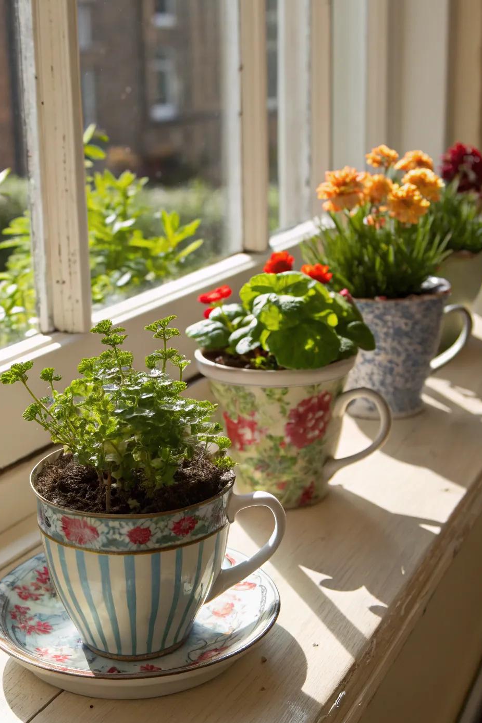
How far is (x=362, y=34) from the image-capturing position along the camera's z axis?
1.54 metres

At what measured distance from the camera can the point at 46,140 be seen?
2.65ft

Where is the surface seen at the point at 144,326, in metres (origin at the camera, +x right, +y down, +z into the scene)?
(-0.12, -0.04, 0.98)

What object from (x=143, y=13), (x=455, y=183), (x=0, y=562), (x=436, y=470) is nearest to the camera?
(x=0, y=562)

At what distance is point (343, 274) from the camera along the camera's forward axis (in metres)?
1.07

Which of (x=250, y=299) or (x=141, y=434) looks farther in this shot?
(x=250, y=299)

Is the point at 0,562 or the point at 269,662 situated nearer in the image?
the point at 269,662

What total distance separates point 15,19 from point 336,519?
58cm

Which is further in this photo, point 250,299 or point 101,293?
point 101,293

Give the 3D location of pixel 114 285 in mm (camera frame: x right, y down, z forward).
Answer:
(-163, -98, 1050)

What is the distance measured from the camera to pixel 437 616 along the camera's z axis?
3.07 ft

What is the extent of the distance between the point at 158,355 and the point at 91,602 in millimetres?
169

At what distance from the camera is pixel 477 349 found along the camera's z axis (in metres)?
1.38

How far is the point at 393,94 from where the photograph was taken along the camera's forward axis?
1.67 meters

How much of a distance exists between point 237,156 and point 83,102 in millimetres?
307

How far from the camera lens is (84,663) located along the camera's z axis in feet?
1.83

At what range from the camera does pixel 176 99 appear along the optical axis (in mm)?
1215

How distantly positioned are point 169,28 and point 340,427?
0.65 meters

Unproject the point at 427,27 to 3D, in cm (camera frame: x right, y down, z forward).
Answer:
(37, -66, 162)

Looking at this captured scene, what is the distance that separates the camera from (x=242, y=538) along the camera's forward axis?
78cm

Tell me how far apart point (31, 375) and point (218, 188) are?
551mm

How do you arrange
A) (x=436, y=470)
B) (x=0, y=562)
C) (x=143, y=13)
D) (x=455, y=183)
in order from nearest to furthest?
(x=0, y=562) → (x=436, y=470) → (x=143, y=13) → (x=455, y=183)

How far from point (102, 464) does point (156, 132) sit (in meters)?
0.79
